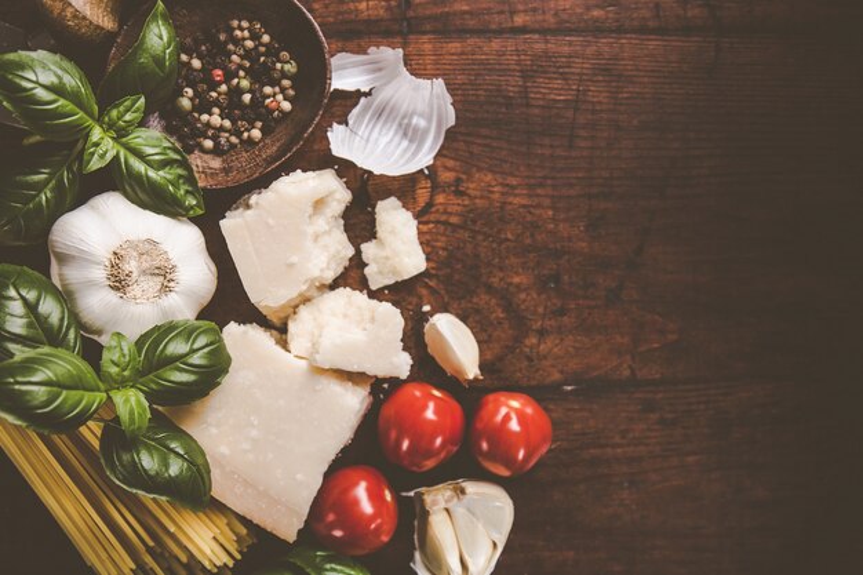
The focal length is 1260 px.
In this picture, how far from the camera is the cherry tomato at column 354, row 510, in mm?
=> Close to 418 millimeters.
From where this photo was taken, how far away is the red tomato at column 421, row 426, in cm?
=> 41.8 centimeters.
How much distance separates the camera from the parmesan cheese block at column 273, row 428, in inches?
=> Somewhere near 16.5 inches.
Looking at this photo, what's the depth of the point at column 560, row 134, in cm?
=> About 44.5 centimeters from the camera.
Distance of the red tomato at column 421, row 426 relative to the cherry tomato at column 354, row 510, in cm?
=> They're about 3.6 centimeters apart.
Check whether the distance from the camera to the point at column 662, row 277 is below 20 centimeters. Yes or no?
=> No
